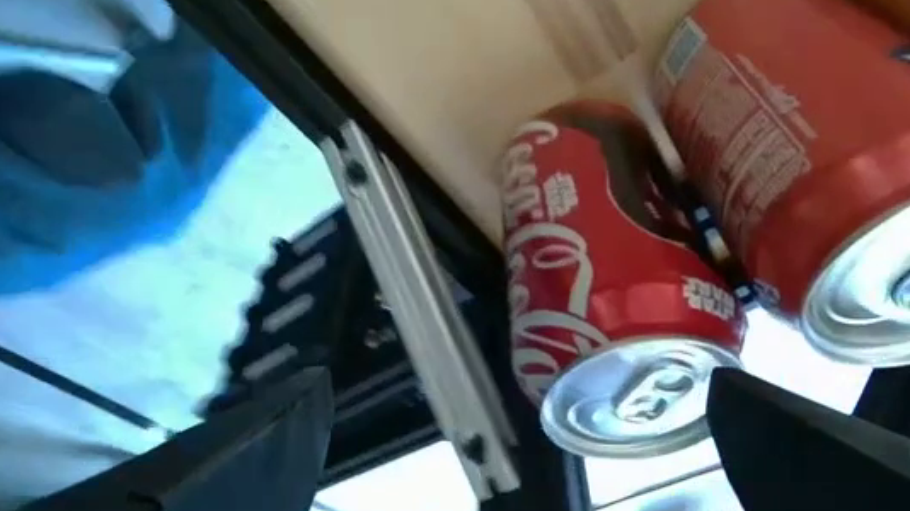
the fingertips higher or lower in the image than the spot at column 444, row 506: higher
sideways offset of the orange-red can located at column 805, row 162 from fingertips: right: 64 mm
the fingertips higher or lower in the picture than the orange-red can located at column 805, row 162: lower
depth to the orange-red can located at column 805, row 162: 131 mm
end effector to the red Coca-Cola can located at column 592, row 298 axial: 53 mm
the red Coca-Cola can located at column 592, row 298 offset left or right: right: 19 mm
